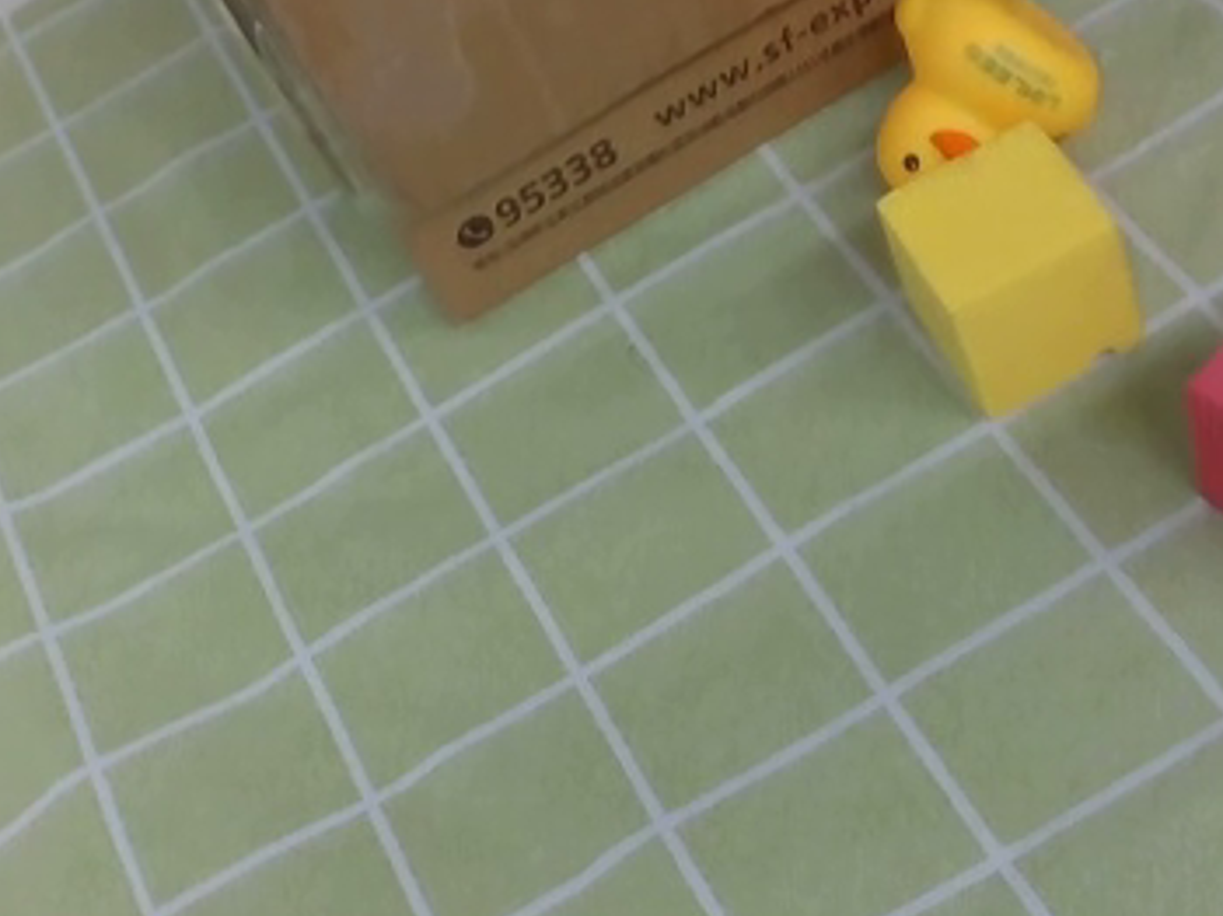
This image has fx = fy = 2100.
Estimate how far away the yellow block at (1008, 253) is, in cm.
43.6
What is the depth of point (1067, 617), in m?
0.409
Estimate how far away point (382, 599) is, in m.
0.461
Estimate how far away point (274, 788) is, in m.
0.442
